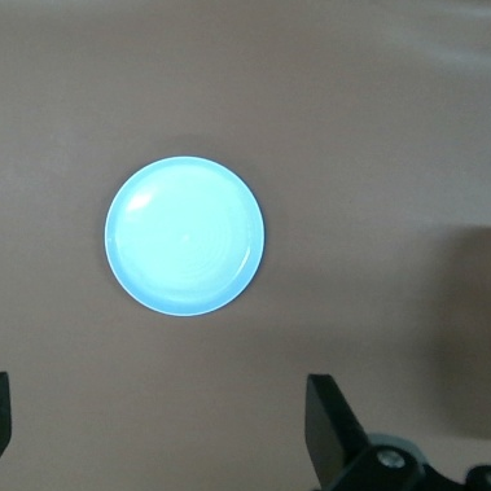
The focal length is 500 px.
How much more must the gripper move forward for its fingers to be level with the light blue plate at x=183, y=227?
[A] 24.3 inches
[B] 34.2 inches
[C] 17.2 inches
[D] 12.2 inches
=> [C] 17.2 inches
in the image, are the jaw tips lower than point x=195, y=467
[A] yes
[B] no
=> [B] no
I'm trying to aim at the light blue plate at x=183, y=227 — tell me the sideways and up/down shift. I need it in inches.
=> Right 0.1 inches and up 0.3 inches
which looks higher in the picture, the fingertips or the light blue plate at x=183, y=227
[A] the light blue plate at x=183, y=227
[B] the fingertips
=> [A] the light blue plate at x=183, y=227
